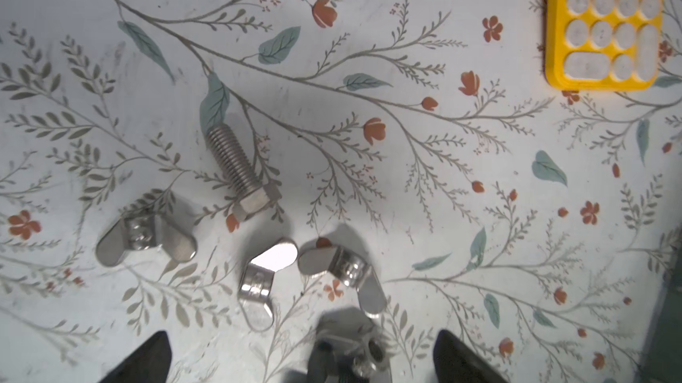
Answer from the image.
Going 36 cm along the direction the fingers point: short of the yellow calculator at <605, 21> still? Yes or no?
no
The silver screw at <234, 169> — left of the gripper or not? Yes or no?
yes
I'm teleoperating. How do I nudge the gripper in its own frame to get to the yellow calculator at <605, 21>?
right 20.7 cm; up 10.4 cm; forward 14.6 cm
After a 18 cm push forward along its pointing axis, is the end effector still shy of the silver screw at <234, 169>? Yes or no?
no
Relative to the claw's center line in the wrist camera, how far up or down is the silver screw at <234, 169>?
up 3.3 cm
